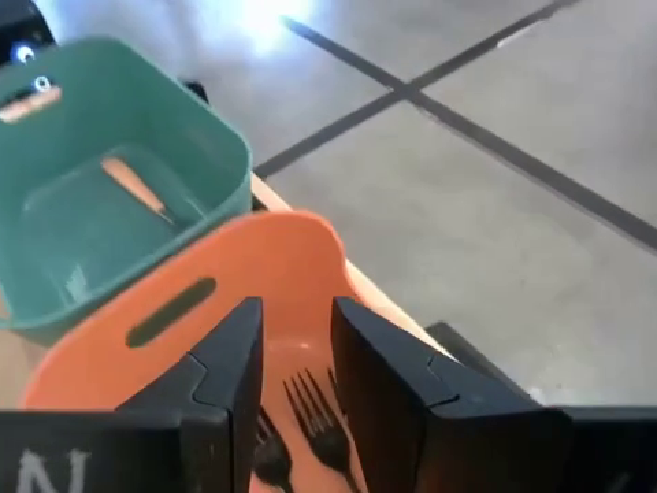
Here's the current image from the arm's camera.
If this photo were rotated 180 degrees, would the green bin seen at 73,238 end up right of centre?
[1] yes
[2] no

1

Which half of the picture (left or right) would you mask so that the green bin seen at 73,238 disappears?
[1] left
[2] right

1

